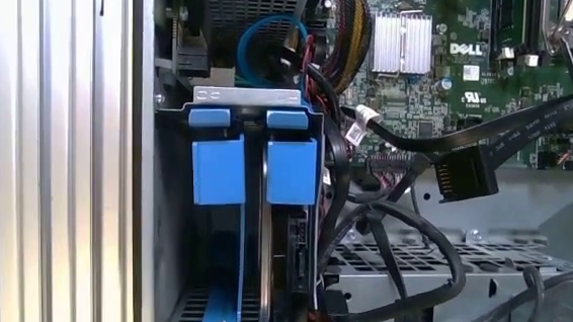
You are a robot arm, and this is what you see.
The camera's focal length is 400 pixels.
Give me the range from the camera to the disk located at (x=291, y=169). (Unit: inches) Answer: Estimated at 6.5 in.
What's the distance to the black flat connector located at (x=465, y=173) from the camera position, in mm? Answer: Approximately 109 mm.
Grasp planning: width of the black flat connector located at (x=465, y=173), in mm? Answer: The black flat connector located at (x=465, y=173): about 15 mm.
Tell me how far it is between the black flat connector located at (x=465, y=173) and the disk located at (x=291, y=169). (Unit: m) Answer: My estimate is 0.072 m.
